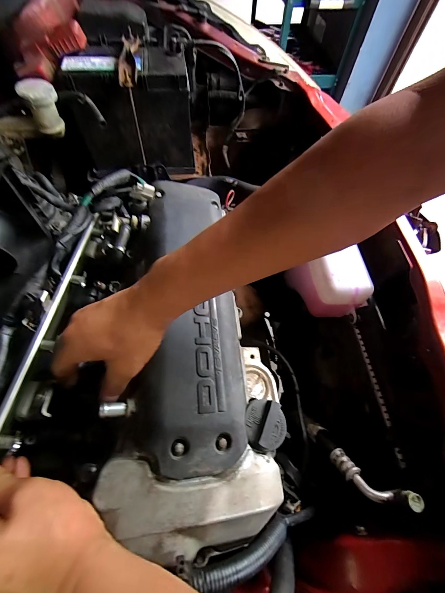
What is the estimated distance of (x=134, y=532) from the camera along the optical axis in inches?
8.54

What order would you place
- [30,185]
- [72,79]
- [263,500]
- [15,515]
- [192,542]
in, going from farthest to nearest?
[72,79] → [30,185] → [263,500] → [192,542] → [15,515]

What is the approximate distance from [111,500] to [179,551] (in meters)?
0.075

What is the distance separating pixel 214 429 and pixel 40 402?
165 millimetres

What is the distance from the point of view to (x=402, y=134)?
16.7 centimetres

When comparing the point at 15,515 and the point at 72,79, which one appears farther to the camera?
the point at 72,79

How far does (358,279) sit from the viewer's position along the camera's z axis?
0.394m

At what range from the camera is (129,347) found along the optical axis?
0.740ft

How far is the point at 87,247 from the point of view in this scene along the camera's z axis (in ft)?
1.209

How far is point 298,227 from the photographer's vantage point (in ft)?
0.670

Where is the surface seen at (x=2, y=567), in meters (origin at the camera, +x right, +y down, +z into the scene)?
(-0.138, 0.169, 0.162)

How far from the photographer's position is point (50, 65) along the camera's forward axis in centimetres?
46.4

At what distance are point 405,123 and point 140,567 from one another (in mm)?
351

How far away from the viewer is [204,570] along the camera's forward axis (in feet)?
0.741

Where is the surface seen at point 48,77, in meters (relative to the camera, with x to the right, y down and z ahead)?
(-0.312, -0.394, 0.466)

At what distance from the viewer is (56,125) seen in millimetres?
425

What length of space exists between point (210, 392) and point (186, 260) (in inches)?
5.78

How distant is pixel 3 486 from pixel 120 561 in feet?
0.353

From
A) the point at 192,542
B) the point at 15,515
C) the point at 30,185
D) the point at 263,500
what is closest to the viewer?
the point at 15,515

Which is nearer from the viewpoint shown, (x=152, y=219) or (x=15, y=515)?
(x=15, y=515)

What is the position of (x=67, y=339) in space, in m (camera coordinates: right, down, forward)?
(-0.137, 0.038, 0.229)

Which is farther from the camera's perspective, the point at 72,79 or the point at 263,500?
the point at 72,79

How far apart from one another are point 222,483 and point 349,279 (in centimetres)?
31.5
